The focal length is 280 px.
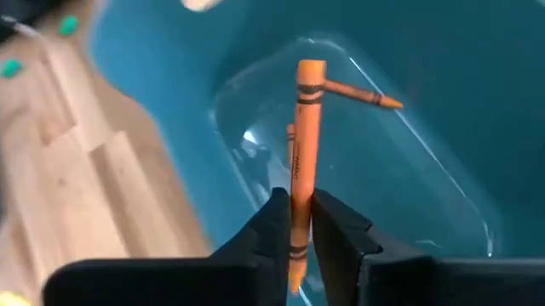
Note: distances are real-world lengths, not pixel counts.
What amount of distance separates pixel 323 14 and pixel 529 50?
0.152 metres

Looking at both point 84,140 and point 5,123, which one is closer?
point 84,140

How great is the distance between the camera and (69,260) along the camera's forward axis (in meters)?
0.253

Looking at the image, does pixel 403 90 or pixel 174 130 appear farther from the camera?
pixel 403 90

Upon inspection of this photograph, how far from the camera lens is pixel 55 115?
304 mm

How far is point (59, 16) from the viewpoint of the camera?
0.346 m

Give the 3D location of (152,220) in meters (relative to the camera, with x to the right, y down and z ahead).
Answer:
(-0.112, 0.060, 0.247)

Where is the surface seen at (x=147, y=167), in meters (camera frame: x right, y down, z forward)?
(-0.123, 0.014, 0.262)

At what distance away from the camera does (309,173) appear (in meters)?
0.095

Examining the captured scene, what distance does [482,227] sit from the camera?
0.628ft

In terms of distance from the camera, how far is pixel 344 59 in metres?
0.247

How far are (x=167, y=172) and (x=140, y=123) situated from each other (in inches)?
2.49

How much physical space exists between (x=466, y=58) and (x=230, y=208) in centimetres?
17.1

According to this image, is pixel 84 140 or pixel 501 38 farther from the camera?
pixel 84 140

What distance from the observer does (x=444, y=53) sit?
165 millimetres

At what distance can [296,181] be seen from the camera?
97 millimetres

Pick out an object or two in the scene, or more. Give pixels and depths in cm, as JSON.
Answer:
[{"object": "orange crayon", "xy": [301, 153], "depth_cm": 9.3}]

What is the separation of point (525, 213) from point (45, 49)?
1.628 feet
